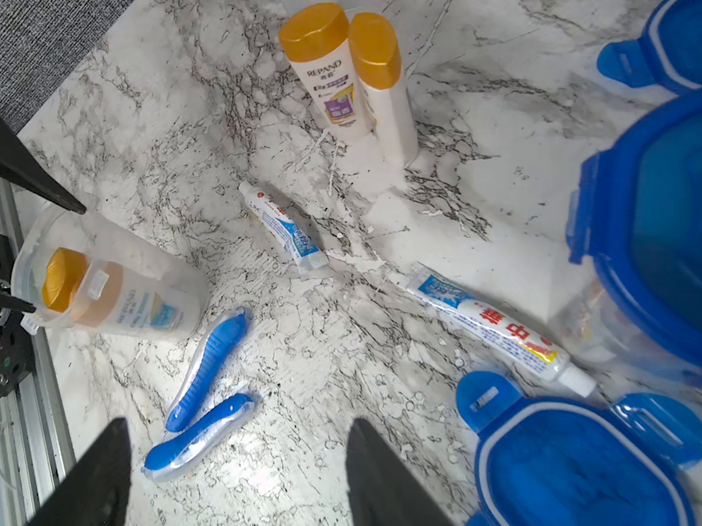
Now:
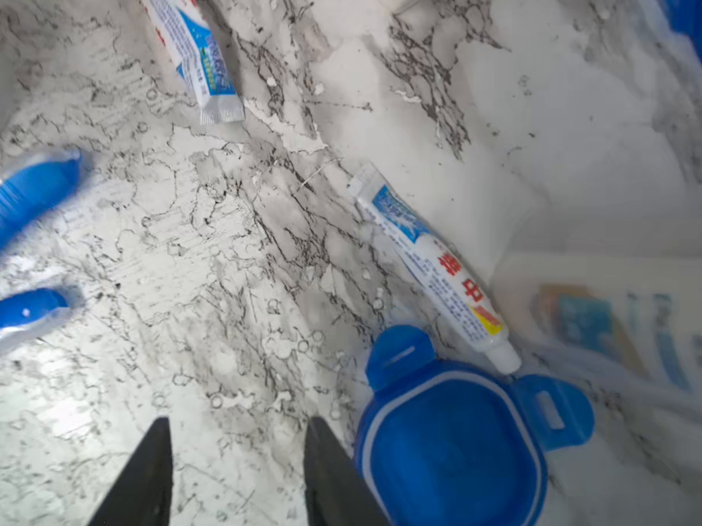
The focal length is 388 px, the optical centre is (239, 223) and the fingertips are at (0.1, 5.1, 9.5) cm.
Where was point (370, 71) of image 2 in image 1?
[400, 206]
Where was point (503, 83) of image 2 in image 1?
[502, 178]
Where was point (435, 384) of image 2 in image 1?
[525, 417]
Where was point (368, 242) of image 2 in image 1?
[436, 317]
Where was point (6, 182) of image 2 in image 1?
[212, 335]
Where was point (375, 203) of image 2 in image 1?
[421, 289]
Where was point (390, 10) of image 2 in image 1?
[402, 167]
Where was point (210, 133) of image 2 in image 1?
[311, 277]
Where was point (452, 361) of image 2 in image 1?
[540, 397]
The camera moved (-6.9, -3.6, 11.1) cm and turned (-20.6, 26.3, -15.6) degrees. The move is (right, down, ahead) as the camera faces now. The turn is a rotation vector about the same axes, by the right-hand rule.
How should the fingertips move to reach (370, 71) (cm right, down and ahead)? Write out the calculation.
Same point in image 1: (400, 206)
Lens distortion: small
Corrected for the turn = (400, 206) rotated by (20.6, -26.3, 15.6) degrees = (236, 85)
Parallax in x = 236 − 370 = -134 px
Pixels from centre = 236 − 239 = -3 px
Depth = (focal length × move right − pixels from centre × move ahead) / parallax = (388 × (-6.9) − (-3) × 11.1) / (-134) = (-2677.2 − (-33.3)) / (-134) = -2643.9 / (-134) = 19.7 cm
Right of the camera ≈ 6.7 cm
Down from the camera ≈ -7.2 cm
From the fingertips = (right, down, depth) − fingertips = (6.7, -7.2, 19.7) − (0.1, 5.1, 9.5) = (6.6, -12.3, 10.2) cm
Between the fingers? no
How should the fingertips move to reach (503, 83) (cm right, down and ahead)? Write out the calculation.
Same point in image 1: (502, 178)
Lens distortion: small
Corrected for the turn = (502, 178) rotated by (20.6, -26.3, 15.6) degrees = (323, 91)
Parallax in x = 323 − 503 = -180 px
Pixels from centre = 323 − 239 = 84 px
Depth = (focal length × move right − pixels from centre × move ahead) / parallax = (388 × (-6.9) − 84 × 11.1) / (-180) = (-2677.2 − 932.4) / (-180) = -3609.6 / (-180) = 20.1 cm
Right of the camera ≈ 13.7 cm
Down from the camera ≈ -6.7 cm
From the fingertips = (right, down, depth) − fingertips = (13.7, -6.7, 20.1) − (0.1, 5.1, 9.5) = (13.6, -11.8, 10.6) cm
Between the fingers? no
